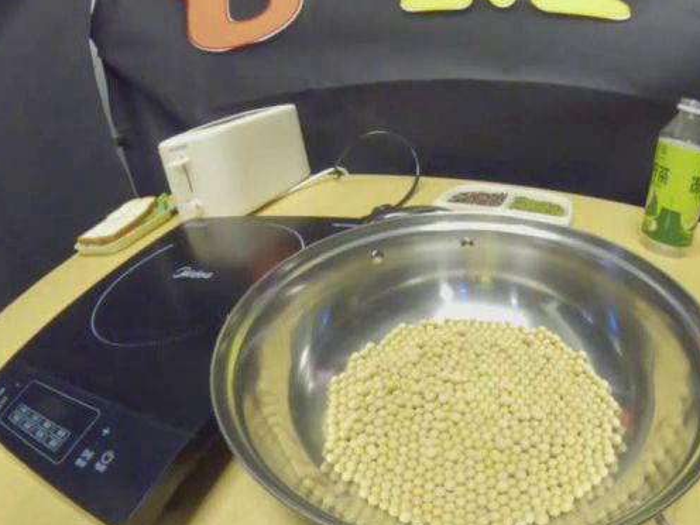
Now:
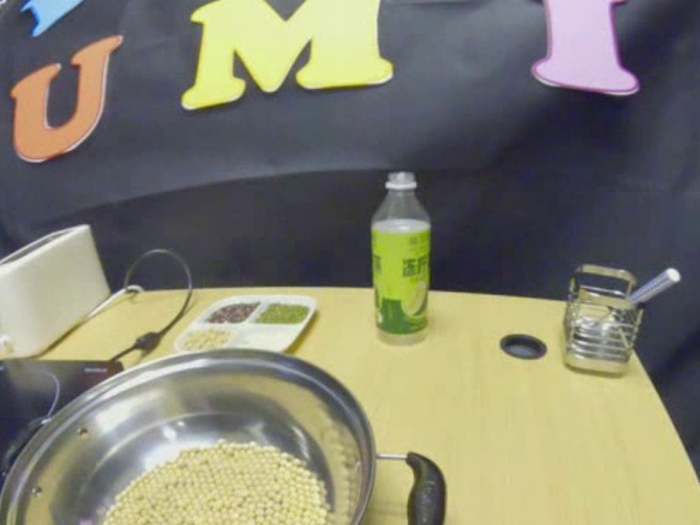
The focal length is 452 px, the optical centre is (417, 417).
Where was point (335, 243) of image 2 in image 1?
[565, 159]
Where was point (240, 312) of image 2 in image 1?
[487, 199]
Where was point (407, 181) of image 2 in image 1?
[698, 107]
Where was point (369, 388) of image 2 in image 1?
hidden
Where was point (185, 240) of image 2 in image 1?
[401, 134]
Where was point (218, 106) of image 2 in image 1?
[442, 12]
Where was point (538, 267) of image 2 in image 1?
out of view
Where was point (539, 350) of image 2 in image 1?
out of view
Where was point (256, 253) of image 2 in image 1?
[481, 155]
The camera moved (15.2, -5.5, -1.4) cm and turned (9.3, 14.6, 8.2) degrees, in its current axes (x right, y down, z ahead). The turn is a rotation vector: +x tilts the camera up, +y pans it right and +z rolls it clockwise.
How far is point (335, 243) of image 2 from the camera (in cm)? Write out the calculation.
Same point in image 1: (565, 159)
Lens distortion: too large to triangulate
Depth by eye ~ 68.7 cm
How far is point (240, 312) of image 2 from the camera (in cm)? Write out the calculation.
Same point in image 1: (487, 199)
Lens distortion: too large to triangulate
Depth by eye ~ 55.8 cm
